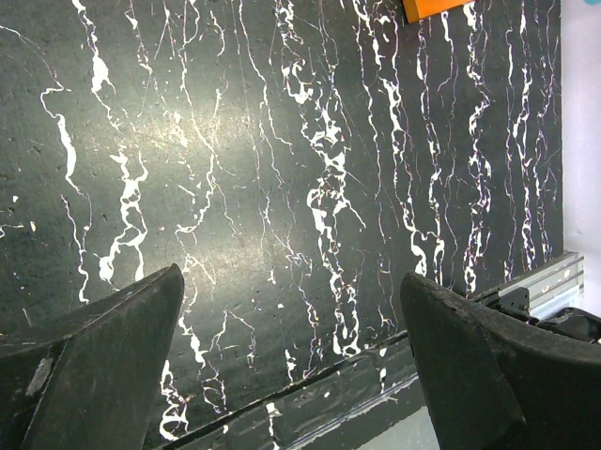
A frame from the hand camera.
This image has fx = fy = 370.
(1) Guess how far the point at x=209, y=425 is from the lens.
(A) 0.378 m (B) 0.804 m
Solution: (A) 0.378 m
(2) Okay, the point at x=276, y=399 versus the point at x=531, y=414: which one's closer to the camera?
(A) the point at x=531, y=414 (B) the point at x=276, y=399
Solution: (A) the point at x=531, y=414
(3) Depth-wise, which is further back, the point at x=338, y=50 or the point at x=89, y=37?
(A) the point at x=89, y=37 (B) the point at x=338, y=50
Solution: (B) the point at x=338, y=50
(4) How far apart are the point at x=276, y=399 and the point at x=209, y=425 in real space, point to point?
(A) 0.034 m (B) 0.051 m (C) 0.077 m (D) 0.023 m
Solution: (C) 0.077 m
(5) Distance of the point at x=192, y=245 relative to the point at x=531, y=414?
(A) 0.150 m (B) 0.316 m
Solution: (B) 0.316 m
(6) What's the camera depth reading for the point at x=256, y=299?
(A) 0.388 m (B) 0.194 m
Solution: (A) 0.388 m
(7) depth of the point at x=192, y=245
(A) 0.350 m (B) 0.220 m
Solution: (A) 0.350 m
